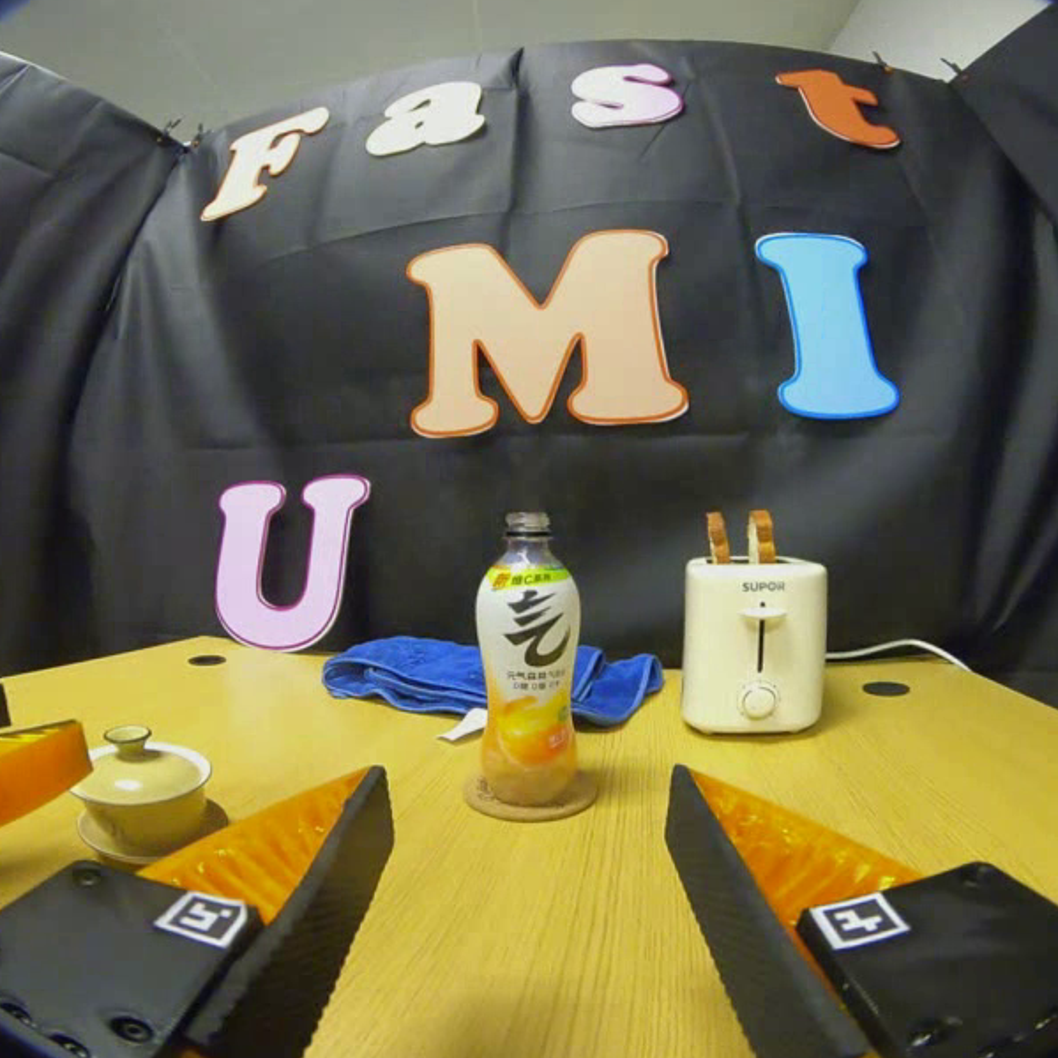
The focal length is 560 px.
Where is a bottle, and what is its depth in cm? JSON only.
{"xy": [527, 596], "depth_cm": 33.3}
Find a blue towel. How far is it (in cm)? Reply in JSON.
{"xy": [408, 670], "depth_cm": 61.2}
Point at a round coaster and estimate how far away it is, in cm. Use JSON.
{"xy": [479, 799], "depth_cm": 35.0}
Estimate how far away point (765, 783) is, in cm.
35.8
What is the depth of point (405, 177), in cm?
77.0
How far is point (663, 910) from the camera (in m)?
0.219
